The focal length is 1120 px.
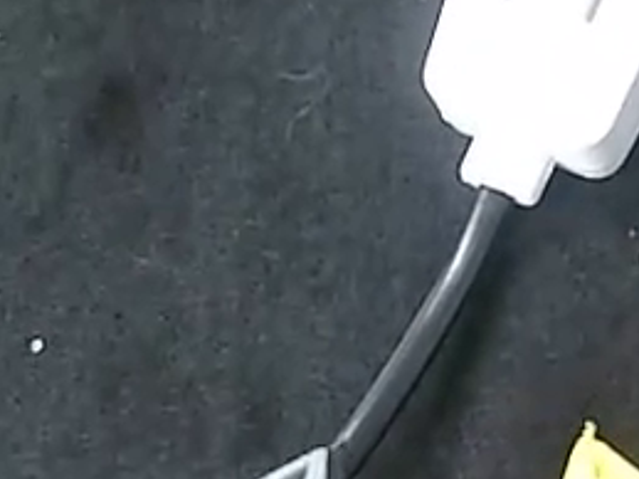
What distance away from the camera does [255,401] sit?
17.0 cm

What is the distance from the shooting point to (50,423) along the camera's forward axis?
0.595 feet

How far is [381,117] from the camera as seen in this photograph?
0.18 m

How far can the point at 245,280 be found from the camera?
0.579 feet

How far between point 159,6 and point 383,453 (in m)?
0.09

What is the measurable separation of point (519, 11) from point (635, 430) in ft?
0.19

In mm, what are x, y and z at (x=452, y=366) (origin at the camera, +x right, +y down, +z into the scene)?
(19, 18, 161)

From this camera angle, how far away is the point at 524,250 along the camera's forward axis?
16.2 centimetres

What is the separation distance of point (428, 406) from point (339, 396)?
14mm

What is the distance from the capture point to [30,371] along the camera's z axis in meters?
0.19

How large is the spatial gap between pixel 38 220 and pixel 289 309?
0.05 metres

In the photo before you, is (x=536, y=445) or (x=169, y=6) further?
(x=169, y=6)

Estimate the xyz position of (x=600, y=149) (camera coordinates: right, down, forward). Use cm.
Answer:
(3.8, -1.2, 15.1)

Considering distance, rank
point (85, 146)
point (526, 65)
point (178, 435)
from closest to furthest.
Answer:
point (526, 65), point (178, 435), point (85, 146)

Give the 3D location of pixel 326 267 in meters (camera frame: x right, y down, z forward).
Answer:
(0.001, 0.004, 0.172)

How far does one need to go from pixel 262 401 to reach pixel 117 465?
0.084 ft

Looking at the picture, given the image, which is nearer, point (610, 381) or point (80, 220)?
point (610, 381)

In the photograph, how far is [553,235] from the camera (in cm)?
16.1

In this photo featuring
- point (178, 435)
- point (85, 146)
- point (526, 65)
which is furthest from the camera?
point (85, 146)

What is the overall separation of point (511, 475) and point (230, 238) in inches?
2.31

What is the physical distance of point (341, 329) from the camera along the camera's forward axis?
6.64 inches

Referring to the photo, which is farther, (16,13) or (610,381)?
(16,13)

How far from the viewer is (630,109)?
0.15 m
